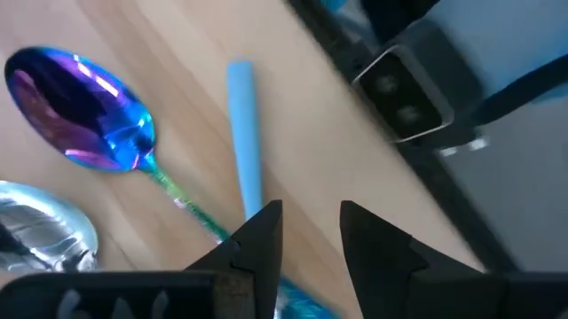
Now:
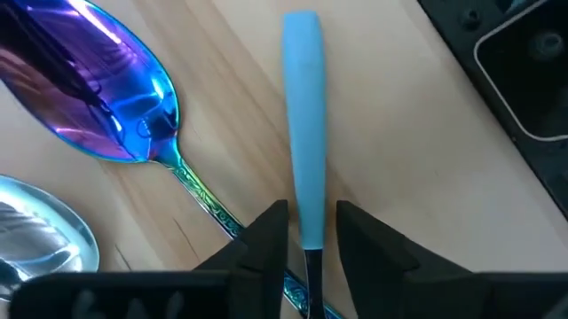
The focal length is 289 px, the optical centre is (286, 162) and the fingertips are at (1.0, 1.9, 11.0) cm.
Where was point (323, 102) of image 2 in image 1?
[258, 126]
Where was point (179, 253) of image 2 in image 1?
[159, 238]
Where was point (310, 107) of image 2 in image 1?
[248, 130]
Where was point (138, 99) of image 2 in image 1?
[126, 129]
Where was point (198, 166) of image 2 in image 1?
[169, 171]
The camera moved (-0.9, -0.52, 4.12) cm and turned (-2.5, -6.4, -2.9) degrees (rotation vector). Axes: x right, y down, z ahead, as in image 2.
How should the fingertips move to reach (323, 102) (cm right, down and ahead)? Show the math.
Same point in image 1: (258, 126)
Lens distortion: small
With the camera's turn undone = (258, 126) rotated by (2.5, 6.4, 2.9) degrees = (292, 113)
Shift in x = 292 - 323 = -31 px
Pixels from centre = 292 - 286 = 6 px
Depth = (focal length * move right - pixels from centre * move ahead) / shift = (289 * (-0.9) - 6 * 4.12) / (-31) = (-260.1 - 24.72) / (-31) = -284.82 / (-31) = 9.2 cm
Right of the camera = (x - centre x) * depth / focal length = (323 - 286) * 9.2 / 289 = 1.2 cm
Down from the camera = (y - centre y) * depth / focal length = (102 - 162) * 9.2 / 289 = -1.9 cm
From the fingertips = (right, down, depth) - fingertips = (1.2, -1.9, 9.2) - (1.0, 1.9, 11.0) = (0.2, -3.8, -1.8) cm
If I closed now, would that point be between the fingertips? no
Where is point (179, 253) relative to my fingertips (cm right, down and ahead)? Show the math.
Same point in image 1: (159, 238)
Lens distortion: small
With the camera's turn undone = (159, 238) rotated by (2.5, 6.4, 2.9) degrees = (194, 216)
Shift in y = 216 - 253 = -37 px
Pixels from centre = 216 - 162 = 54 px
Depth = (focal length * move down - pixels from centre * move ahead) / shift = (289 * (-0.52) - 54 * 4.12) / (-37) = (-150.28 - 222.48) / (-37) = -372.76 / (-37) = 10.1 cm
Right of the camera = (x - centre x) * depth / focal length = (179 - 286) * 10.1 / 289 = -3.7 cm
Down from the camera = (y - centre y) * depth / focal length = (253 - 162) * 10.1 / 289 = 3.2 cm
From the fingertips = (right, down, depth) - fingertips = (-3.7, 3.2, 10.1) - (1.0, 1.9, 11.0) = (-4.7, 1.3, -0.9) cm
If I closed now, would that point be between the fingertips? maybe
